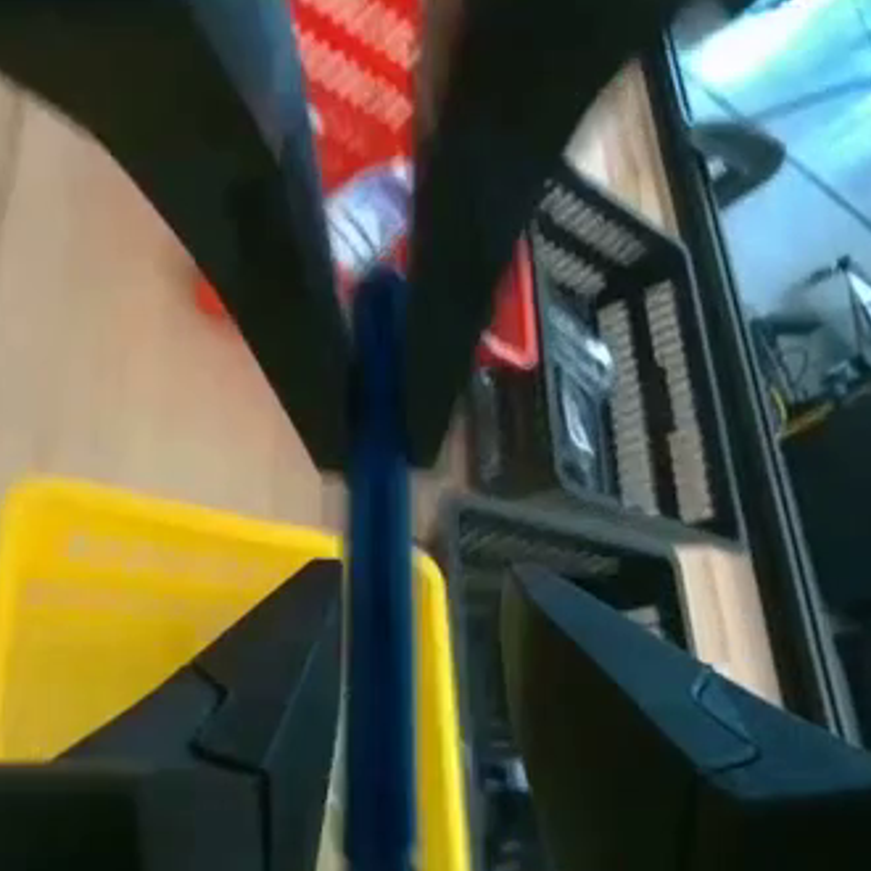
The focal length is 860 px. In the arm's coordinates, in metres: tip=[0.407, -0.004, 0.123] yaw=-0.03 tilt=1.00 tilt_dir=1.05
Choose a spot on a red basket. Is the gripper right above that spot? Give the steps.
Red basket: at (354, 6)
Where the gripper would land: (416, 599)
Error right in the picture ≈ 0.053 m, ignoring height (the point only appears left of the landing spot because of the viewpoint)
Error up in the picture ≈ 0.263 m
Picture right, in the arm's axes = (cos(yaw), sin(yaw)) = (cos(-0.03), sin(-0.03)) = (1.000, -0.030)
Picture up, in the arm's axes = (-sin(yaw), cos(yaw)) = (0.030, 1.000)
Move = error right · picture right + error up · picture up = 0.053 · (1.000, -0.030) + 0.263 · (0.030, 1.000) = (0.061, 0.261) m
Goal = tip + move = (0.407, -0.004) + (0.061, 0.261) = (0.468, 0.257) m
Length of the move = √(0.061² + 0.261²) = 0.268 m
Lined up (within 0.02 m)? 0.268 ≥ 0.02, so no
